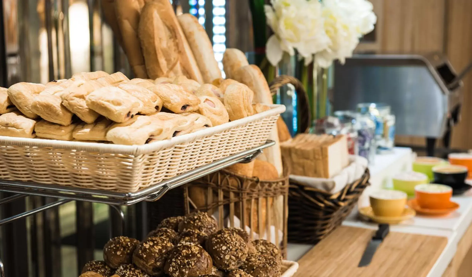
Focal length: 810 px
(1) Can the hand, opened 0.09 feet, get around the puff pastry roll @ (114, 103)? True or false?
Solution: false
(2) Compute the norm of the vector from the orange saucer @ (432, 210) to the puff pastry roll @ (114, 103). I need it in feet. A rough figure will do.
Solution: approximately 4 feet
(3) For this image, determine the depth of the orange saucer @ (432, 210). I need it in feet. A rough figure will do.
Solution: approximately 8 feet
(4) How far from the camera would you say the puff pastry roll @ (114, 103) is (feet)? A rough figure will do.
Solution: approximately 5 feet
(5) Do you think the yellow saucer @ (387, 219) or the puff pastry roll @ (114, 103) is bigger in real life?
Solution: the yellow saucer
